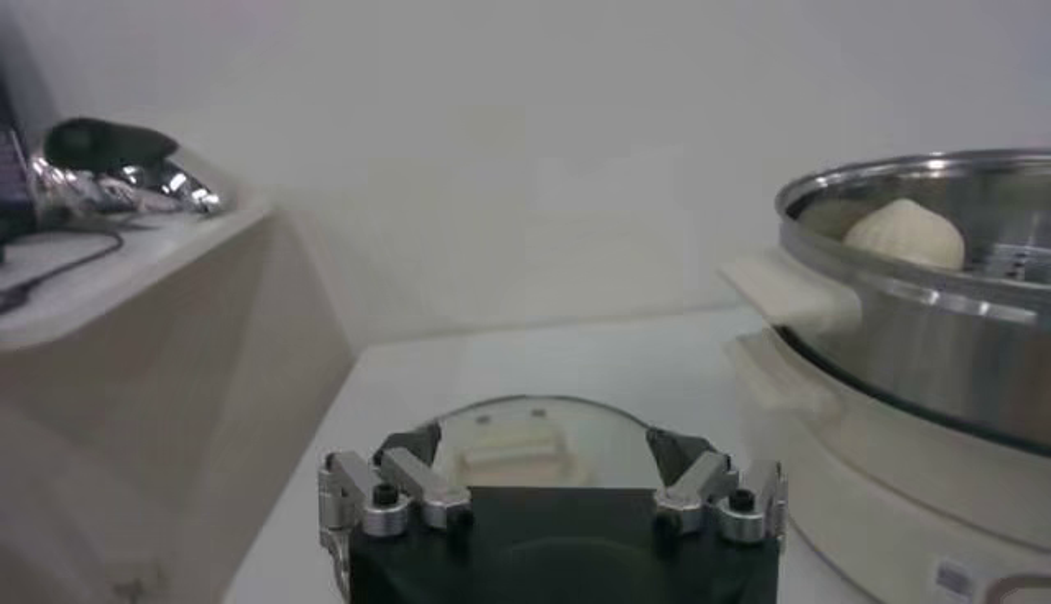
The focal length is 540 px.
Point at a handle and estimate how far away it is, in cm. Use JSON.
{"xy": [797, 299], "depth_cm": 27.4}
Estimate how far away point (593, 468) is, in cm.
45.4
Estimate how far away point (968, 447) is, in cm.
24.3
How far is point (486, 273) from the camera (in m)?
0.68
